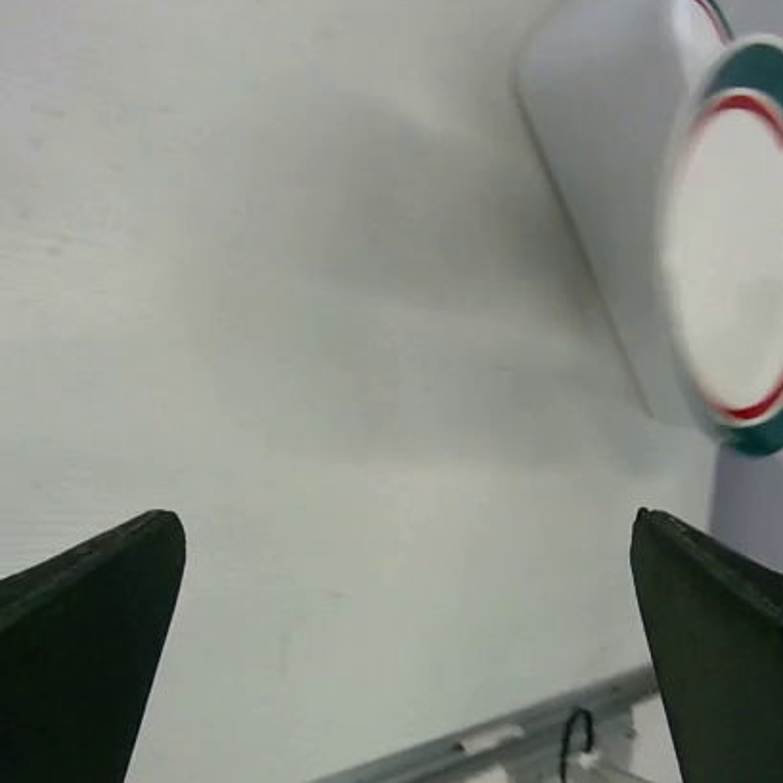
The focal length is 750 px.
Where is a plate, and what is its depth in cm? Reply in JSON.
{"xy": [755, 226], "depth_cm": 43.1}
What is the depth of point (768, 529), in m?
0.851
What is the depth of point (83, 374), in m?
0.337
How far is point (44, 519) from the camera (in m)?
0.331
